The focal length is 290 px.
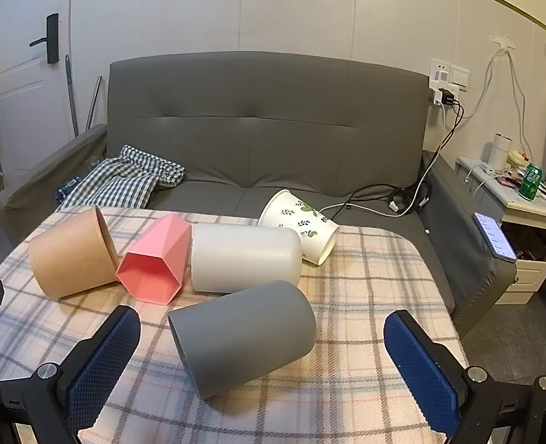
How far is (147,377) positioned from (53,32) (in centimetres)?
148.6

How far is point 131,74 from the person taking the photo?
87.6 centimetres

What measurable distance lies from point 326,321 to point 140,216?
1.007 ft

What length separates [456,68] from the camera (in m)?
0.81

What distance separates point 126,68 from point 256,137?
22.15 inches

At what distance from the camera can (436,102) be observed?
822mm

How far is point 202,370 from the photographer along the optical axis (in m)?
0.16

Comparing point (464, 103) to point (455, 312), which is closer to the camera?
point (455, 312)

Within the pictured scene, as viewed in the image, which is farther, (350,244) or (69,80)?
(69,80)

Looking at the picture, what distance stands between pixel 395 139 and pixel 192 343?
889 mm

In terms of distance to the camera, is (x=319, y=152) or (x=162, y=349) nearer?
(x=162, y=349)

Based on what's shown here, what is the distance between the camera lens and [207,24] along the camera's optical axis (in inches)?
33.30

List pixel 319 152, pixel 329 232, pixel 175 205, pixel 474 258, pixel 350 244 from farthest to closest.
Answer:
1. pixel 319 152
2. pixel 175 205
3. pixel 474 258
4. pixel 350 244
5. pixel 329 232

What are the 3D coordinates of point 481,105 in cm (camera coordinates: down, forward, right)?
(-45.2, 86.2, 81.4)

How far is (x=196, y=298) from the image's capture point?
0.942 feet

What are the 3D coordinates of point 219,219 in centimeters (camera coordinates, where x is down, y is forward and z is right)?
(-0.3, 41.7, -7.7)

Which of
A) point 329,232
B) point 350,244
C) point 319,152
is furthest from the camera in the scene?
point 319,152

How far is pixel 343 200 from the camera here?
36.09 inches

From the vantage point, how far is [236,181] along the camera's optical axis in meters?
0.97

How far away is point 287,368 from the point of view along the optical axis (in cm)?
22.6

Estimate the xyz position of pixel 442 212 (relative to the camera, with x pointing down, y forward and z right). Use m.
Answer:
(-0.029, 0.735, 0.482)

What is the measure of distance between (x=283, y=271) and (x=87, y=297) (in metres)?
0.21

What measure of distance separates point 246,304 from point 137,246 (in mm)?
126
